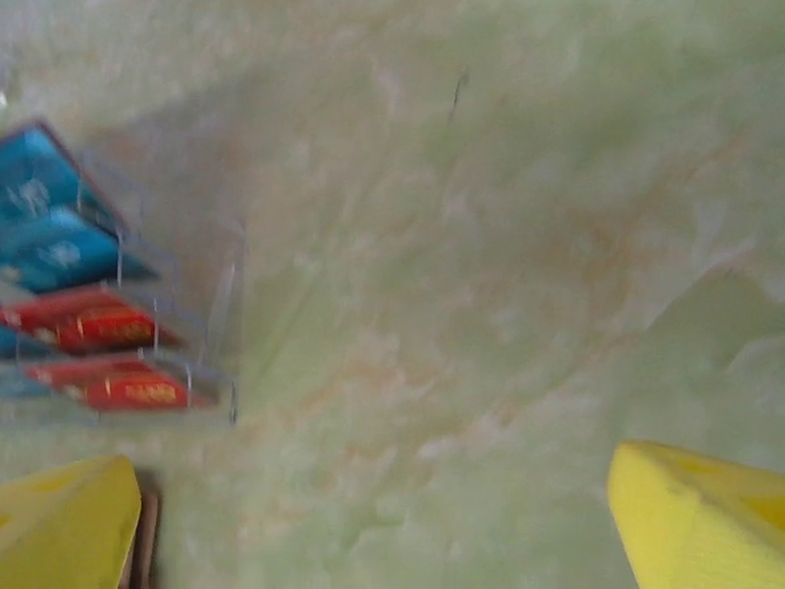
the cards @ (51, 282) distance from lens	24.5 centimeters.
lateral move to align with the cards @ (51, 282)	Left: 15.0 centimeters.
